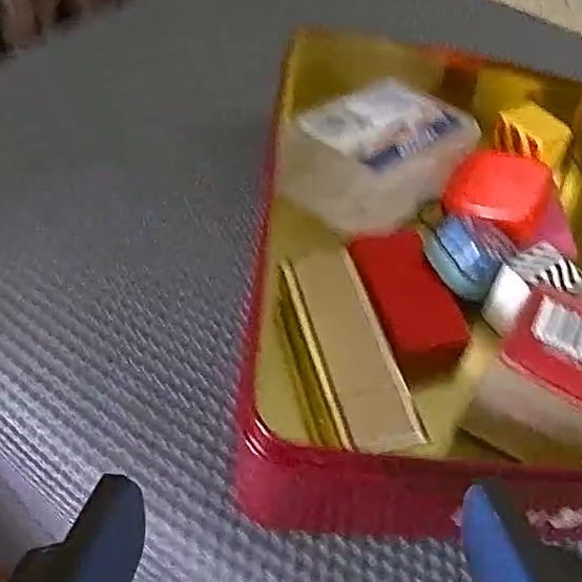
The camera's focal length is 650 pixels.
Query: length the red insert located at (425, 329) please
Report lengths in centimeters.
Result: Around 6.3 cm
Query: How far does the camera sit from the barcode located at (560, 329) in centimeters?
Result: Around 21.3 cm
